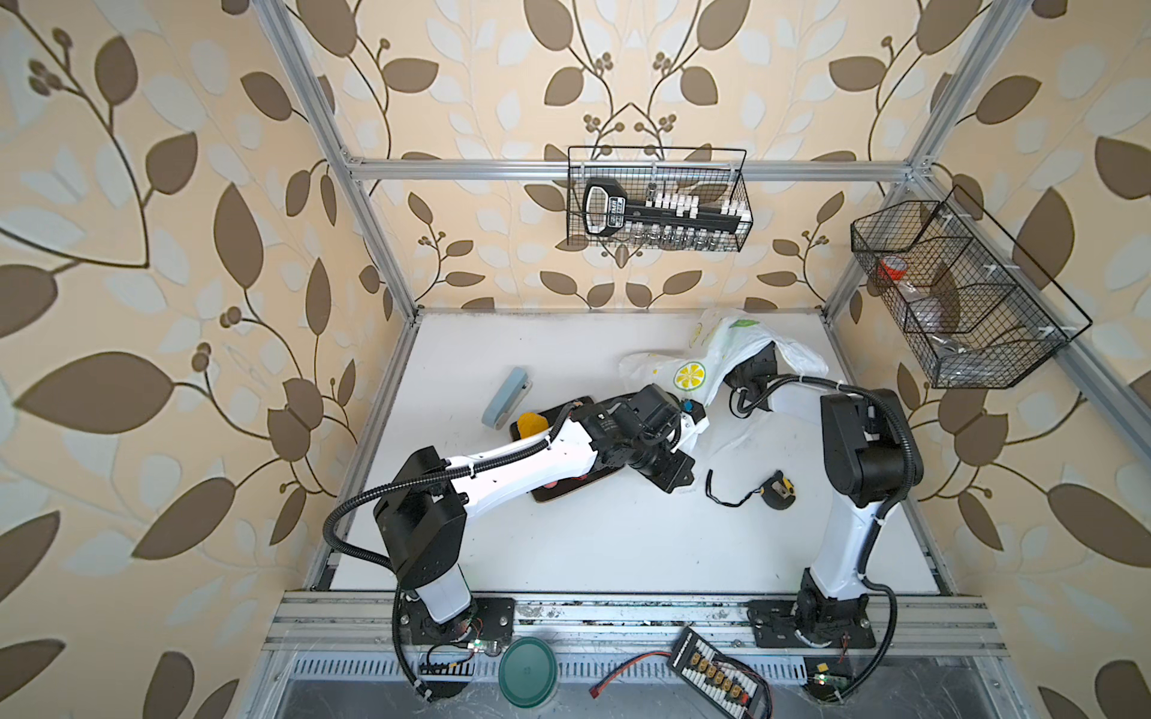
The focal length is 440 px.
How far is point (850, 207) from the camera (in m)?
1.013
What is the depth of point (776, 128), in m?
0.880
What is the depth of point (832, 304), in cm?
122.0
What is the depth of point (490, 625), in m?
0.747
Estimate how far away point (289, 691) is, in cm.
70.6
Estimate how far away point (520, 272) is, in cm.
116.1
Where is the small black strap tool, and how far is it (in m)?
(777, 492), 0.877 m
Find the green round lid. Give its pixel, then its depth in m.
(529, 672), 0.625 m
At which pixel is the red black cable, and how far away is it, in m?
(627, 666), 0.718 m
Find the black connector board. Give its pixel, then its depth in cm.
(710, 673), 69.5 cm
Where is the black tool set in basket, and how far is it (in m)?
(674, 217), 0.832 m
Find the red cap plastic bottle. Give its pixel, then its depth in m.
(933, 307), 0.801 m
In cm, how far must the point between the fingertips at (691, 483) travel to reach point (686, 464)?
11.1
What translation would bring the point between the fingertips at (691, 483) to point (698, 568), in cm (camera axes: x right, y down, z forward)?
2.9, 17.9, 6.8
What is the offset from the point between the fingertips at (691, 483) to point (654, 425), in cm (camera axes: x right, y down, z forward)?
-8.2, -12.1, -12.9
